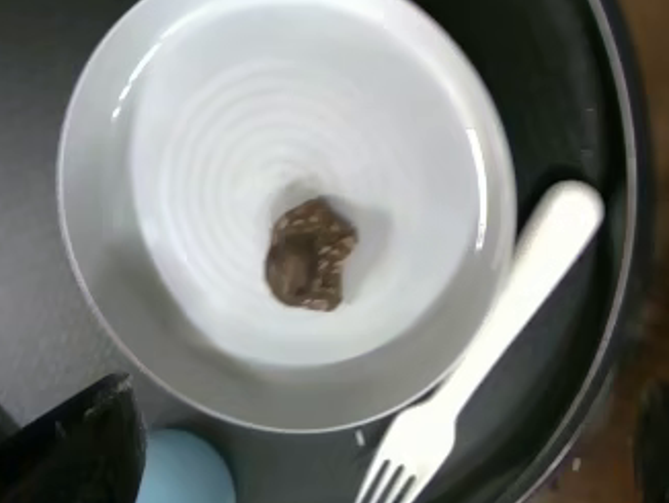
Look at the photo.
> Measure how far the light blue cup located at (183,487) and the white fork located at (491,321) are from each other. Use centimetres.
Roughly 14.1 cm.
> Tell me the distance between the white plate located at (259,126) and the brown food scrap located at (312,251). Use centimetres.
Roughly 5.7 cm.
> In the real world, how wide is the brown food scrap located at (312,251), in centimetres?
Roughly 2.9 cm.
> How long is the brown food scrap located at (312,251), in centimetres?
Roughly 4.4 cm.
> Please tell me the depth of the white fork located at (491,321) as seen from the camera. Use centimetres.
Roughly 25.5 cm.
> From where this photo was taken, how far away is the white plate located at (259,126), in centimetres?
Roughly 27.3 cm.
